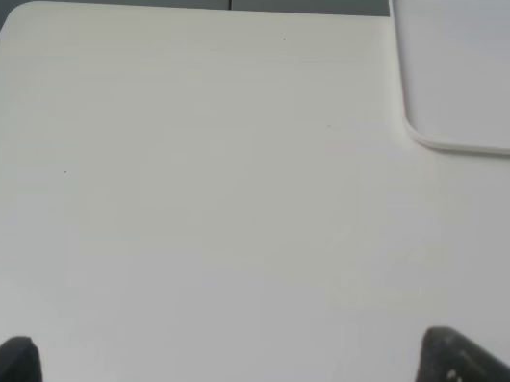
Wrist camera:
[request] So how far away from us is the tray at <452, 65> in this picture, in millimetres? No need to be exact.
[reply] 477 mm
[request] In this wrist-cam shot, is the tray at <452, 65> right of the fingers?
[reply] yes
